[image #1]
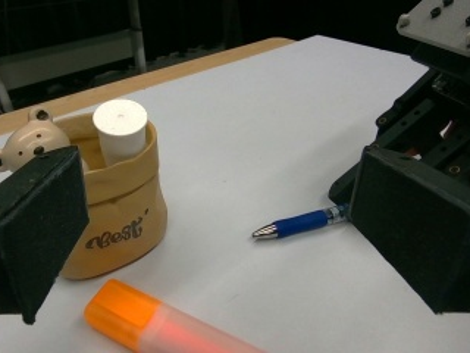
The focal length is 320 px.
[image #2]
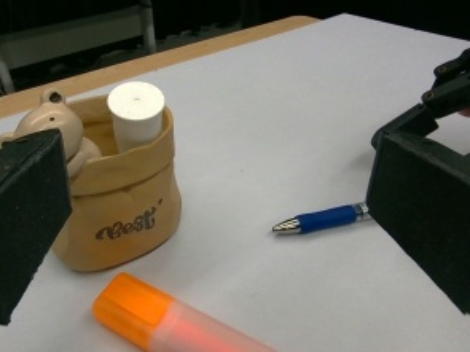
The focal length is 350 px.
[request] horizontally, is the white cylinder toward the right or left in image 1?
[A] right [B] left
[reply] [B]
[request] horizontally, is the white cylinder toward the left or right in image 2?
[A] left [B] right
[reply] [A]
